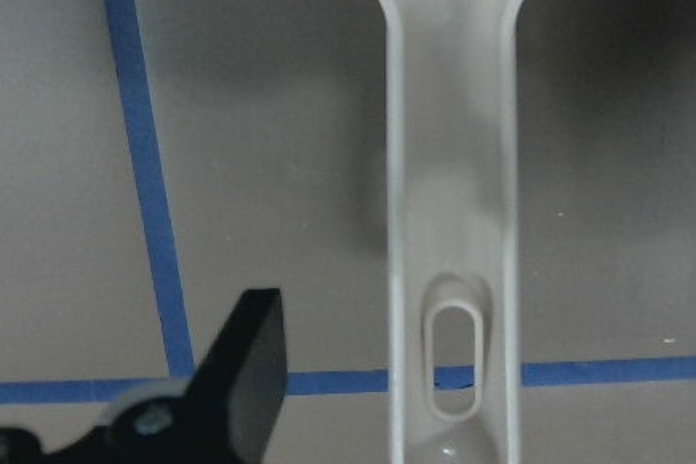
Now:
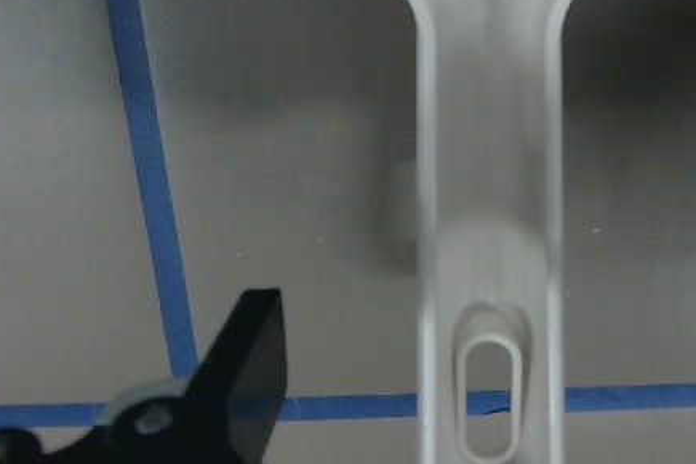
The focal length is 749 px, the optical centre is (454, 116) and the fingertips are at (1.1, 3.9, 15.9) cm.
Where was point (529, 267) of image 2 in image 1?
[489, 238]
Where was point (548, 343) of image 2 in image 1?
[504, 306]
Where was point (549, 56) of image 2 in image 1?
[504, 51]
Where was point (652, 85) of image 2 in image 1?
[609, 79]
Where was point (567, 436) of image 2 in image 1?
[525, 397]
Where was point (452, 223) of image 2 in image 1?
[418, 198]
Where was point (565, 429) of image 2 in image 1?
[525, 391]
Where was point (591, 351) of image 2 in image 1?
[556, 328]
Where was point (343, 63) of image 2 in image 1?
[323, 57]
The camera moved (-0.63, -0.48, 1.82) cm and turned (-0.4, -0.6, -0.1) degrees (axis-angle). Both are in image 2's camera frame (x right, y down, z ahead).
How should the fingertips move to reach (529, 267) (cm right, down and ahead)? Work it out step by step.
In image 1: (489, 238)
Lens distortion: small
Without the rotation = (489, 238) rotated by (0.4, 0.6, 0.1) degrees = (497, 233)
Shift in y = 233 − 267 = -34 px
Pixels from centre = 233 − 116 = 117 px
Depth = (focal length × move down − pixels from centre × move ahead) ÷ shift = (749 × (-0.48) − 117 × 1.82) ÷ (-34) = (-359.52 − 212.94) ÷ (-34) = -572.46 ÷ (-34) = 16.8 cm
Right of the camera = (x − centre x) × depth ÷ focal length = (529 − 454) × 16.8 ÷ 749 = 1.7 cm
Down from the camera = (y − centre y) × depth ÷ focal length = (267 − 116) × 16.8 ÷ 749 = 3.4 cm
Offset = (right, down, depth) − fingertips = (1.7, 3.4, 16.8) − (1.1, 3.9, 15.9) = (0.6, -0.5, 0.9) cm
Between the fingers? maybe
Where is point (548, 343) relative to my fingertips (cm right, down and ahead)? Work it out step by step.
In image 1: (504, 306)
Lens distortion: small
Without the rotation = (504, 306) rotated by (0.4, 0.6, 0.1) degrees = (511, 301)
Shift in y = 301 − 343 = -42 px
Pixels from centre = 301 − 116 = 185 px
Depth = (focal length × move down − pixels from centre × move ahead) ÷ shift = (749 × (-0.48) − 185 × 1.82) ÷ (-42) = (-359.52 − 336.7) ÷ (-42) = -696.22 ÷ (-42) = 16.6 cm
Right of the camera = (x − centre x) × depth ÷ focal length = (548 − 454) × 16.6 ÷ 749 = 2.1 cm
Down from the camera = (y − centre y) × depth ÷ focal length = (343 − 116) × 16.6 ÷ 749 = 5.0 cm
Offset = (right, down, depth) − fingertips = (2.1, 5.0, 16.6) − (1.1, 3.9, 15.9) = (1.0, 1.1, 0.7) cm
Between the fingers? maybe
